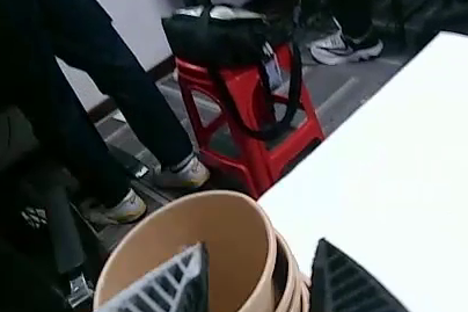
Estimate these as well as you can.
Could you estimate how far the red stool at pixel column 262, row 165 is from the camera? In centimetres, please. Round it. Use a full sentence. The camera is separated from the red stool at pixel column 262, row 165 by 158 cm.
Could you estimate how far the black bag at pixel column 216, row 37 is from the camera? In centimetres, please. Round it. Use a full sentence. The camera is separated from the black bag at pixel column 216, row 37 by 138 cm.
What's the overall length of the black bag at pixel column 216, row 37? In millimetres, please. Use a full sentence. The length of the black bag at pixel column 216, row 37 is about 407 mm.
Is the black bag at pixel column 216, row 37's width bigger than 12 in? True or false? false
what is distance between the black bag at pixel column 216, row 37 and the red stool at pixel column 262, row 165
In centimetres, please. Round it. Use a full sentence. Measured point to point, the black bag at pixel column 216, row 37 and the red stool at pixel column 262, row 165 are 41 cm apart.
